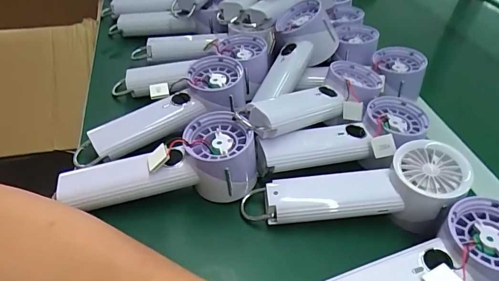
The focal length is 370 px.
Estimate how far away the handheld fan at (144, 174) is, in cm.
33.9
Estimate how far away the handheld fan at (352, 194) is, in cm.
33.6
